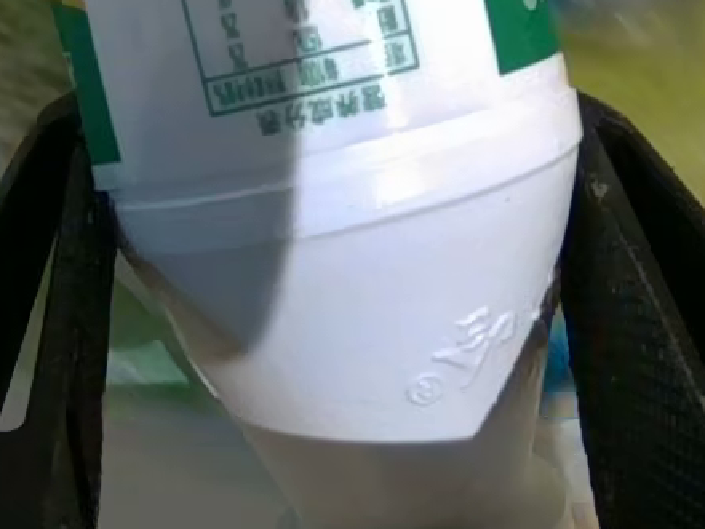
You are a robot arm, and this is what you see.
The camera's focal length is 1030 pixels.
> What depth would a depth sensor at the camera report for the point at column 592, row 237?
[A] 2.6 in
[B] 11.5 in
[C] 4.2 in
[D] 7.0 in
C
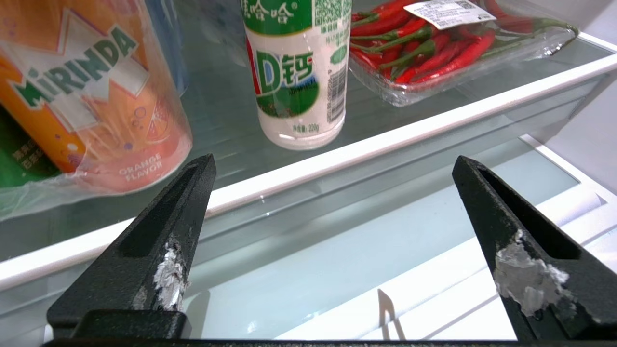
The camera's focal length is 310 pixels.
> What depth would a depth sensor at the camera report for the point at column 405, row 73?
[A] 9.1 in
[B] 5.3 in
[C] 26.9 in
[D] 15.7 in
A
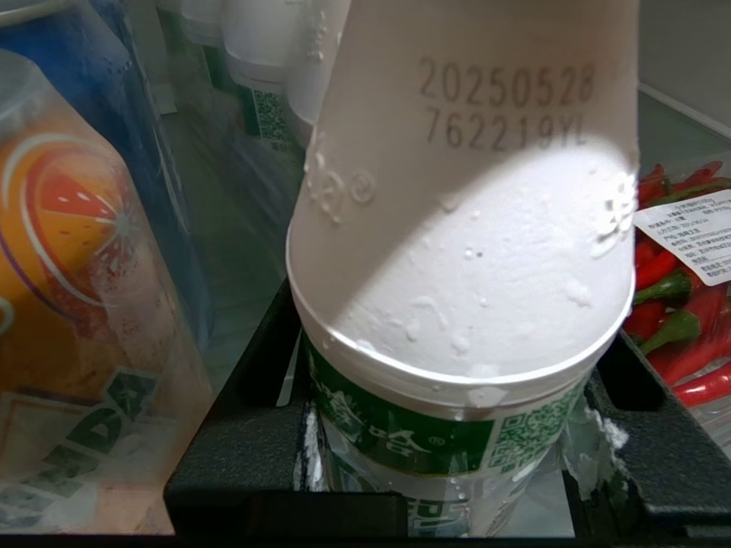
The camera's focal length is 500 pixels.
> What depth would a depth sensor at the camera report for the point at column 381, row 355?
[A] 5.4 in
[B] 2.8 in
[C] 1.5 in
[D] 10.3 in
B
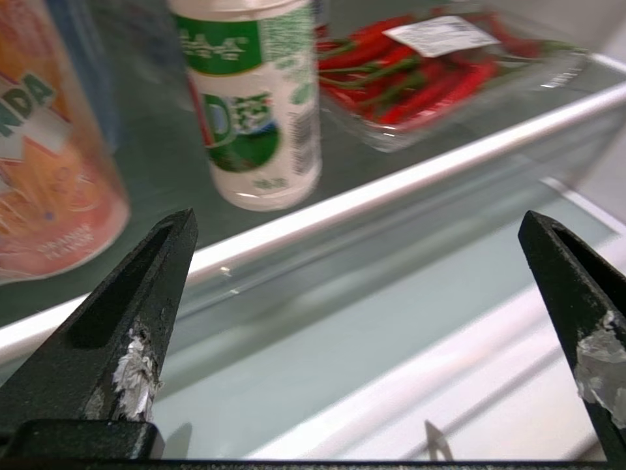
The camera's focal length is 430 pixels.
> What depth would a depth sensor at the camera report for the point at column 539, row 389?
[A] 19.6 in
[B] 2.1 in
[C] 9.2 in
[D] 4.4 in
C
